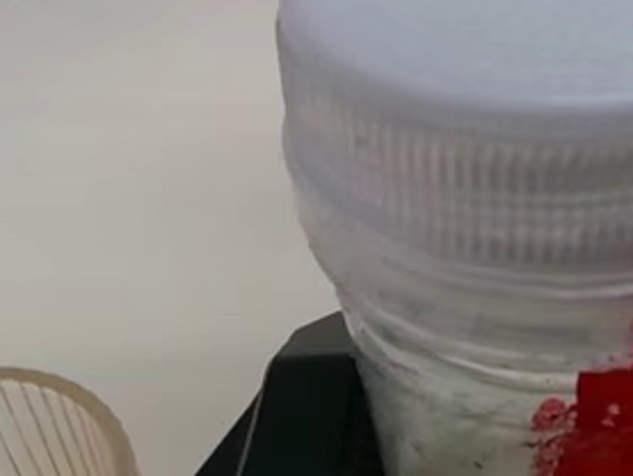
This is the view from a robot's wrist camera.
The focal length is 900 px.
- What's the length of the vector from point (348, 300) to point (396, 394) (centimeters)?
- About 0.8 cm, straight-line.
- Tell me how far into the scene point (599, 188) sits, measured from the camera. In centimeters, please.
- Depth: 5.0 cm.
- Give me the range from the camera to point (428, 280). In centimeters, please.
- 5.6 cm, roughly.
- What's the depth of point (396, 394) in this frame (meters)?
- 0.066 m from the camera.
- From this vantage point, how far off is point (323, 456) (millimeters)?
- 64 mm, roughly.
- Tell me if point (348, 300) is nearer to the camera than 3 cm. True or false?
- False.
